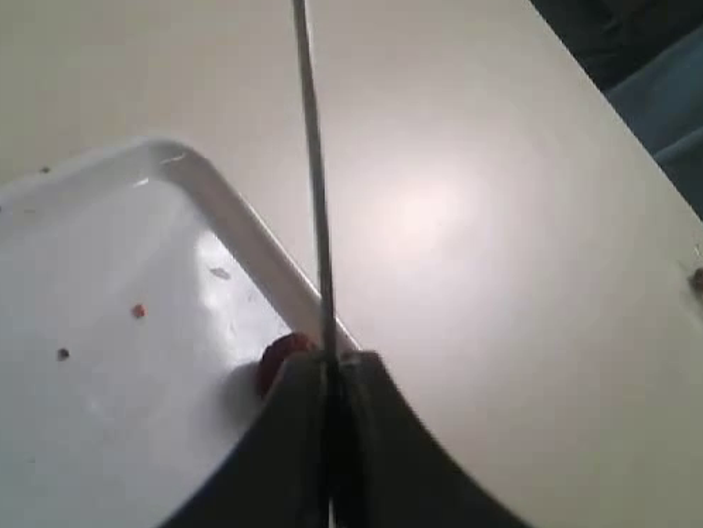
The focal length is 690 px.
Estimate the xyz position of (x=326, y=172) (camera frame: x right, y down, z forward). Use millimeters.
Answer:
(-13, -49, 373)

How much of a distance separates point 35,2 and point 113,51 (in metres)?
0.037

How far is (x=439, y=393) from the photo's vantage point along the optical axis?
0.354 metres

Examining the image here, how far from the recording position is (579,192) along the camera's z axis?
1.970 ft

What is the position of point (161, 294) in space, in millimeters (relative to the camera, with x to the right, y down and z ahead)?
(-72, 12, 264)

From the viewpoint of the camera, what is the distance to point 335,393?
10.2cm

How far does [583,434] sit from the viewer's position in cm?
42.5

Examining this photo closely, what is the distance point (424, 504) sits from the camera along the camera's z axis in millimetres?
74

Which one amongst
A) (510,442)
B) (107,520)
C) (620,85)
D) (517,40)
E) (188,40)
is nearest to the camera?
(107,520)

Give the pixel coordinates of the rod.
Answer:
(311, 137)

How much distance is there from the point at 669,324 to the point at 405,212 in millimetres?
304

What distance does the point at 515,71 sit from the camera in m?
0.638

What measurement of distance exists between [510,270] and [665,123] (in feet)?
5.765

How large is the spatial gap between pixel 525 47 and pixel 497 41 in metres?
0.061

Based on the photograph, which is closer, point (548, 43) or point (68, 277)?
point (68, 277)

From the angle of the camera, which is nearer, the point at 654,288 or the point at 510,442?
the point at 510,442

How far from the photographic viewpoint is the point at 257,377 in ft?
0.906

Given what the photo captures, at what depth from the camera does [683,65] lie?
1.996m
